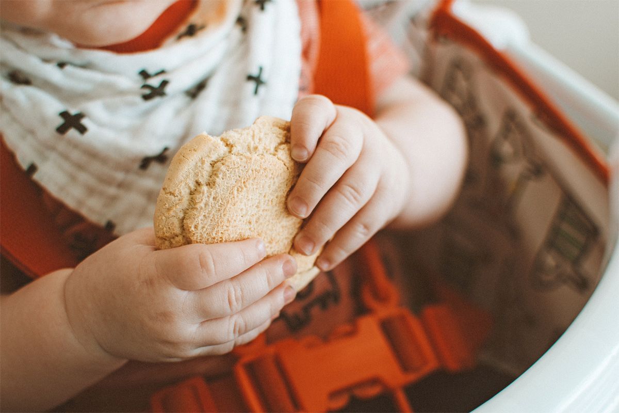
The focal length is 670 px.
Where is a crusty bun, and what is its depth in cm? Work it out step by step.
Position in the image: (233, 193)
Edge pixels: (163, 187), (285, 198)
Span in the image = √((285 - 163)² + (198 - 187)²) = 122 px
Real span ≈ 4.5 cm
Distance = focal length · real span / span in the image = 670 · 4.5 / 122 = 24.7 cm
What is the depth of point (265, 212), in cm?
25.8
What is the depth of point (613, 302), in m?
0.259
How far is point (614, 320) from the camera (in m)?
0.253
